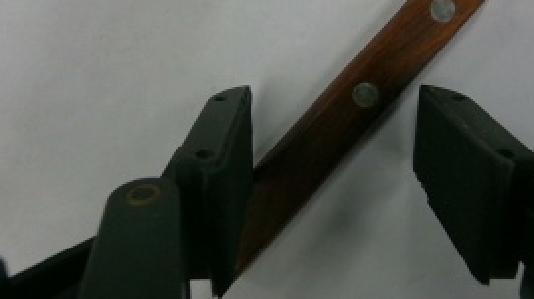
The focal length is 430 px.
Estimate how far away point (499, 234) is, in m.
0.066
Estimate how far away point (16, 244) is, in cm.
11.9
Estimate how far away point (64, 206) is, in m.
0.117
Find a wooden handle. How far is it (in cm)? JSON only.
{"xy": [295, 167], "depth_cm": 10.9}
